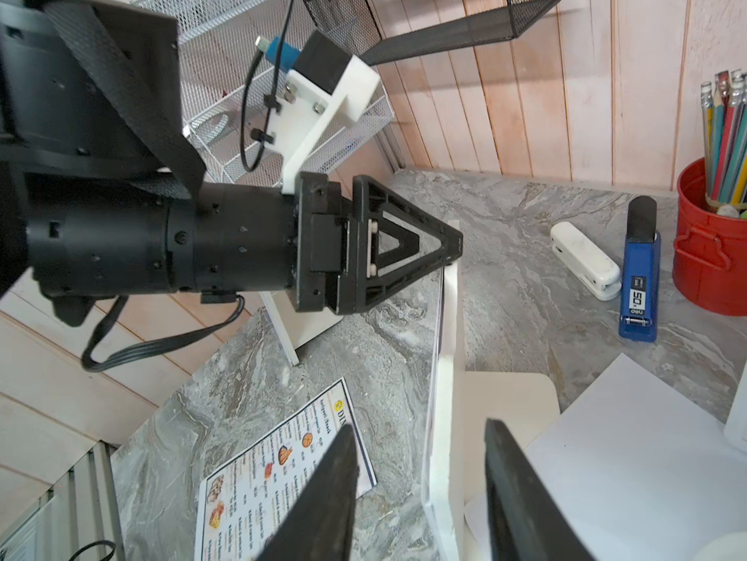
The end effector points straight at the pinkish SPECIAL MENU sheet near (247, 496) after shifting 0.206 meters to the left and 0.339 meters down.
The blue stapler lies to the gripper's right.
Distance from the fingertips to the red pencil cup: 0.336 meters.
